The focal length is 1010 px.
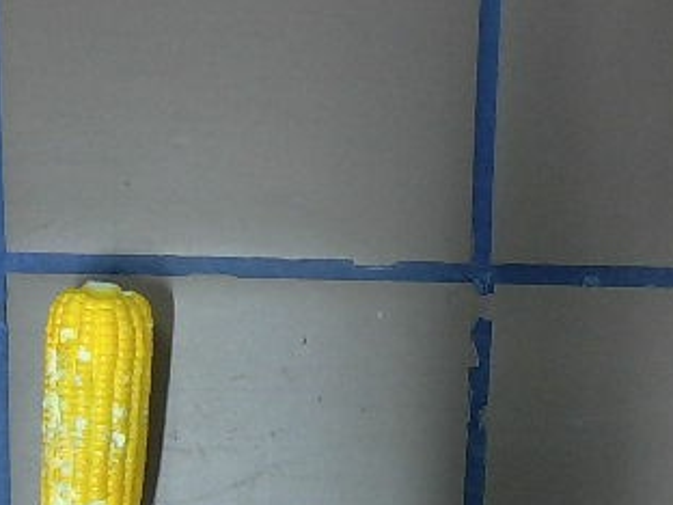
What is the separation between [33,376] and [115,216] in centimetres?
9.0

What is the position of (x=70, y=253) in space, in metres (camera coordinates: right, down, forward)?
(-0.129, 0.001, 0.492)

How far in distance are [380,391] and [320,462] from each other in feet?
0.155

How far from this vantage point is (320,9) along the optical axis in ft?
1.565

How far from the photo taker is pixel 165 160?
48.6 cm

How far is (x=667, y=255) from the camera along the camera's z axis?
0.484 m

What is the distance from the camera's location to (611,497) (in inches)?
19.45

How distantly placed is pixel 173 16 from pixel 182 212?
9.1 cm

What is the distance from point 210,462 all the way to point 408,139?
0.611ft

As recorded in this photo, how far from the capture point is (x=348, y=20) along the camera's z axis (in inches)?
18.78

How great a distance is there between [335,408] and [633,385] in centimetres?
14.6

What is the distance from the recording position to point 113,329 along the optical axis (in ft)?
1.478

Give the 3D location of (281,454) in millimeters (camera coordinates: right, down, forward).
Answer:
(-27, 101, 497)

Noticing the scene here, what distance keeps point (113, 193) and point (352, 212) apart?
0.377 ft

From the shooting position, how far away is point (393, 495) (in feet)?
1.630

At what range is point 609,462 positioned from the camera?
0.493m

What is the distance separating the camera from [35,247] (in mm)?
492

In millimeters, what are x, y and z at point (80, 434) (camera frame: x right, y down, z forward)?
(-115, 82, 450)
